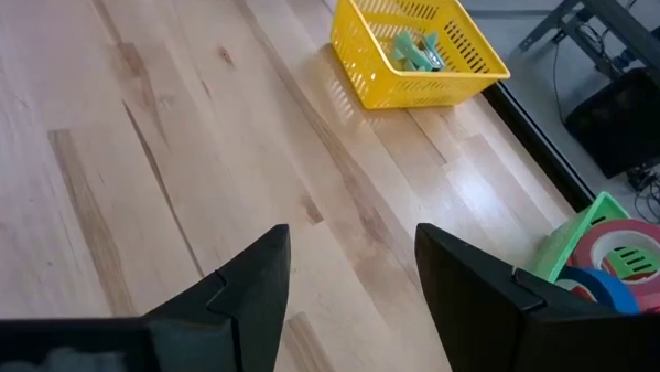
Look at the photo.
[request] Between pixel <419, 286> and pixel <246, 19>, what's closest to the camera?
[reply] pixel <419, 286>
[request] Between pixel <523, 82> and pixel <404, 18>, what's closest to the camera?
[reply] pixel <404, 18>
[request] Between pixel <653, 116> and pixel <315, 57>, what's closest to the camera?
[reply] pixel <315, 57>
